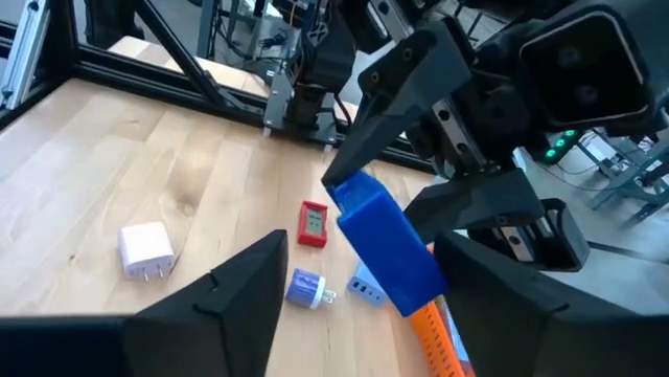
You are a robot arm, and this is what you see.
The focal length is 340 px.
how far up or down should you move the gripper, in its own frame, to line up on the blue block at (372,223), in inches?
0.6 in up
